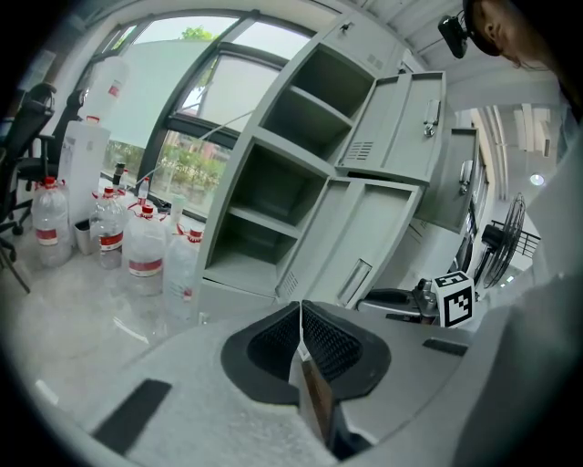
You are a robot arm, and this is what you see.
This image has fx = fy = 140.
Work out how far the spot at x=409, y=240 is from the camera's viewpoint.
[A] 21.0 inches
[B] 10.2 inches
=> A
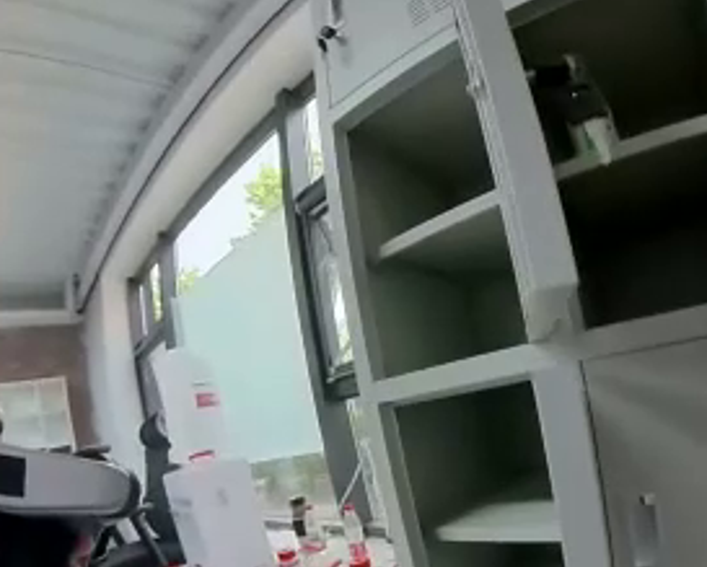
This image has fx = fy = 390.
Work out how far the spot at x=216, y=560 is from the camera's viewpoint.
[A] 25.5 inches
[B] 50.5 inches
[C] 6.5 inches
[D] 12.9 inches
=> B
